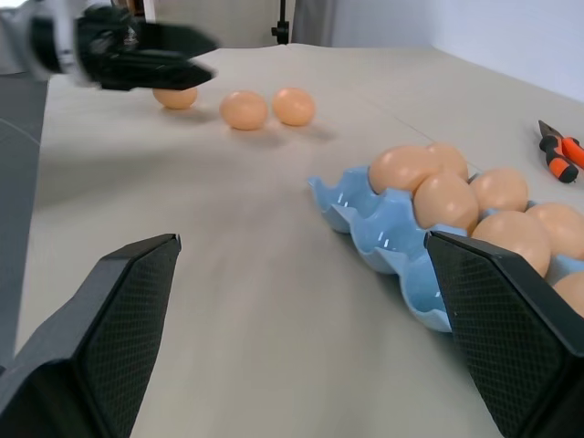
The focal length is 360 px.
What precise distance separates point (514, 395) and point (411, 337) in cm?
14.0

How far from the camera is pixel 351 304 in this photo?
8.40 inches

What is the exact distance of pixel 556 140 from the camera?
414 mm

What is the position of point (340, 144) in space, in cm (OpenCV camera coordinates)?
(5.5, -7.8, 38.4)

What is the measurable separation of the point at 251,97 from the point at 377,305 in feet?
0.818

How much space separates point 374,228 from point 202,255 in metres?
0.115

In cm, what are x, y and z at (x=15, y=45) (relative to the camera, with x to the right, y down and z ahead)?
(-19.3, -12.2, 25.0)

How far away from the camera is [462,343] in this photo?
0.084 meters

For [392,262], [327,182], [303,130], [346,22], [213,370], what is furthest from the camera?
[346,22]

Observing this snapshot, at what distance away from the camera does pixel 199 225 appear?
0.833 ft

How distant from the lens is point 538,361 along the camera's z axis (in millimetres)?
61

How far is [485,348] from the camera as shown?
0.074 m

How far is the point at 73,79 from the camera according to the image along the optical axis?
262 mm

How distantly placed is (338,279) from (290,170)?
0.134 metres

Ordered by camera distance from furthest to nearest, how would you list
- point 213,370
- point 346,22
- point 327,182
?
point 346,22 > point 327,182 > point 213,370

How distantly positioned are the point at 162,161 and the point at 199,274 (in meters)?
0.143

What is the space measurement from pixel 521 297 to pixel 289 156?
0.299 meters

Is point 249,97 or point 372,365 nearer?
point 372,365

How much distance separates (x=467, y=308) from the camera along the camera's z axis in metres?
0.081

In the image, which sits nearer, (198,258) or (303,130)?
(198,258)

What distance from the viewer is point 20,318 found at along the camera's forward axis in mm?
185

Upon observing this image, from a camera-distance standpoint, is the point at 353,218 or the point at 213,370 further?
the point at 353,218

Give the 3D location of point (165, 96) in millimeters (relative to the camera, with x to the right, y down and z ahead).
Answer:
(-134, -131, 387)
